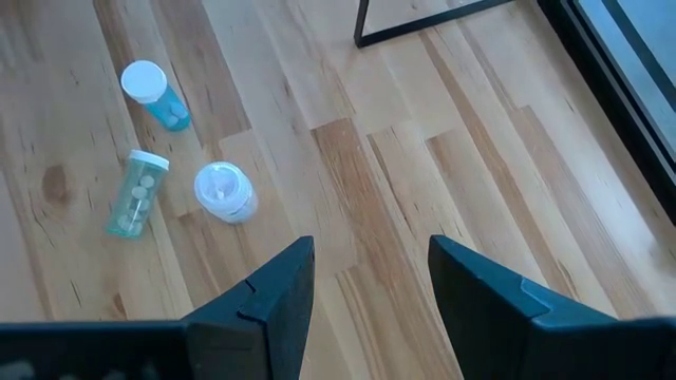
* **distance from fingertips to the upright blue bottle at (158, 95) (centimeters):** 20
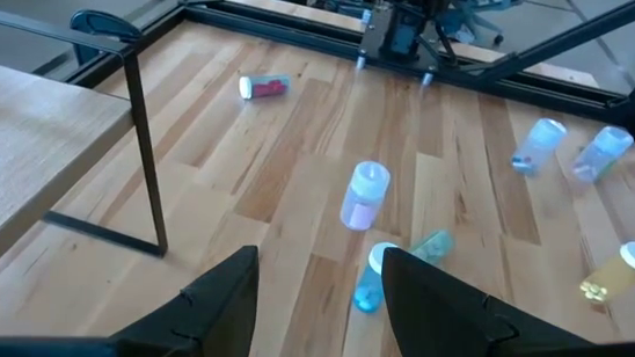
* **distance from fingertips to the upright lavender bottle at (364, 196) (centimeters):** 23
